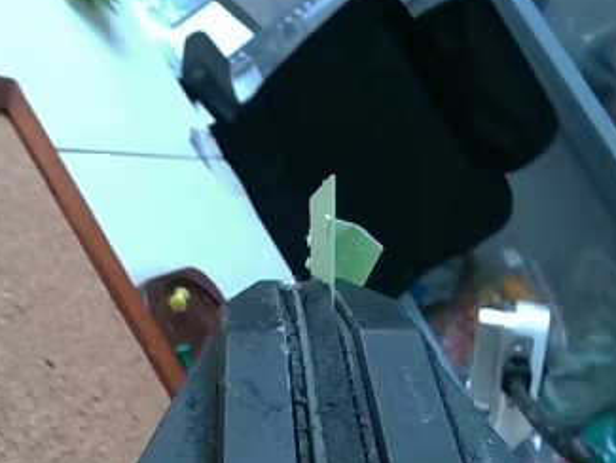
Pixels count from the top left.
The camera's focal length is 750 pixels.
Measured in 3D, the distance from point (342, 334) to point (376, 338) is 0.4 cm.
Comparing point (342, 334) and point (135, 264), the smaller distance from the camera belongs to point (342, 334).
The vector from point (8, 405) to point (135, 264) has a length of 15.0 cm.
